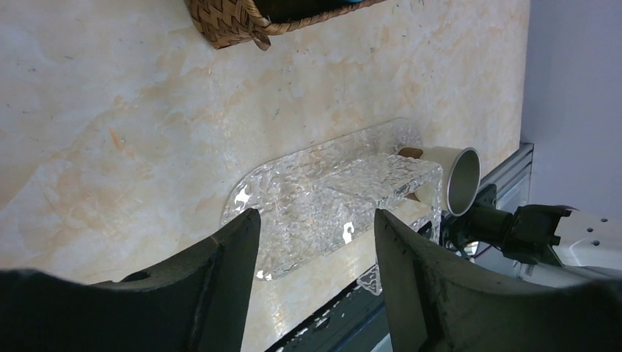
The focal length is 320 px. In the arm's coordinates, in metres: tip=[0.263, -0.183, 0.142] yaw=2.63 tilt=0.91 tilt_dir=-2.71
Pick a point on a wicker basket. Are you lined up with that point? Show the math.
Wicker basket: at (229, 21)
Where the gripper would land if it went straight down: (214, 176)
Gap right in the image ≈ -0.006 m, ignoring height (the point only appears right of the landing spot because of the viewpoint)
Gap up in the image ≈ 0.102 m
Image right, in the arm's axes = (cos(yaw), sin(yaw)) = (cos(2.63), sin(2.63)) = (-0.872, 0.490)
Image up, in the arm's axes = (-sin(yaw), cos(yaw)) = (-0.490, -0.872)
Move = gap right · image right + gap up · image up = -0.006 · (-0.872, 0.490) + 0.102 · (-0.490, -0.872) = (-0.045, -0.092) m
Target = tip + move = (0.263, -0.183) + (-0.045, -0.092) = (0.218, -0.275) m
Distance to move = √((-0.045)² + (-0.092)²) = 0.102 m
Lined up (within 0.02 m)? 0.102 ≥ 0.02, so no
